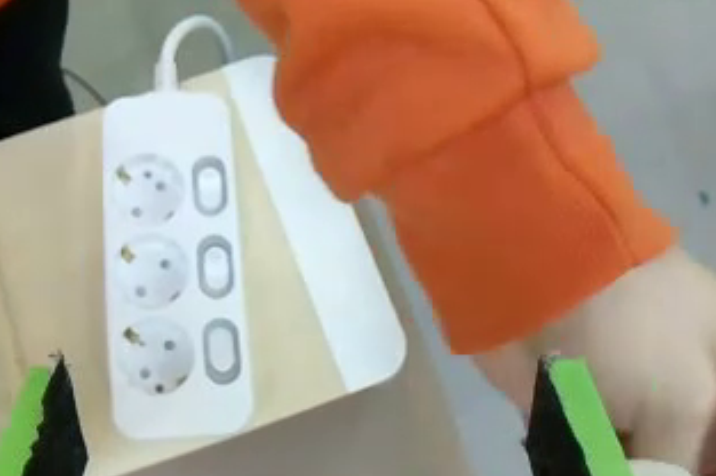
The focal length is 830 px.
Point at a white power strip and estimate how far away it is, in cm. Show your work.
Position in the image: (172, 225)
Opposite edges: (161, 92), (185, 435)
Size in pixels = sqrt((185 - 161)^2 + (435 - 92)^2) = 344 px
Real size ≈ 17.5 cm
Depth = focal length * real size / size in pixels = 830 * 17.5 / 344 = 42.2 cm
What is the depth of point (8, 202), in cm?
45.0
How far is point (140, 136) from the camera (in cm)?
42.7
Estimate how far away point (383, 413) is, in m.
0.476
